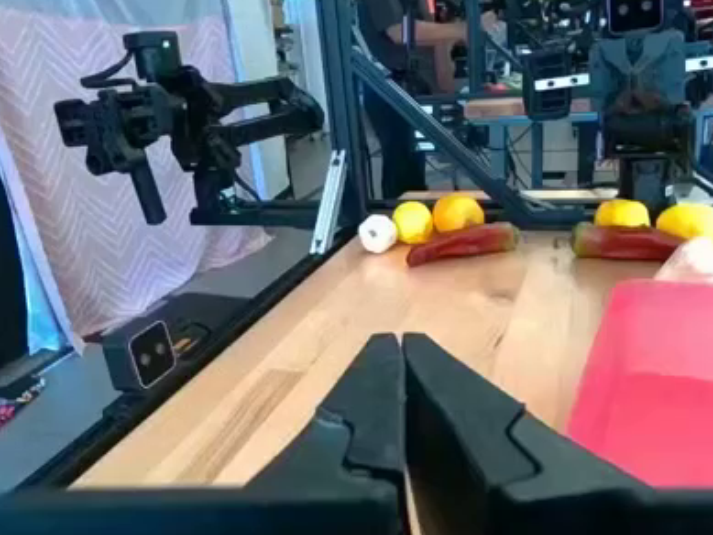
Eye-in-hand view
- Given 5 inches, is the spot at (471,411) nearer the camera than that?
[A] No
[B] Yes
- B
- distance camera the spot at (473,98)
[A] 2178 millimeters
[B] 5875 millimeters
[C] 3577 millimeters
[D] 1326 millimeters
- A
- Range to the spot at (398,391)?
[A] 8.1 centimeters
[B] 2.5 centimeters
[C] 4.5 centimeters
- A
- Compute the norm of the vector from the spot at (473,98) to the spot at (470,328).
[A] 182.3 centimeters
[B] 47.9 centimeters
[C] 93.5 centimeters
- A
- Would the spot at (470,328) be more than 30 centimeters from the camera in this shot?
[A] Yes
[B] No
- A
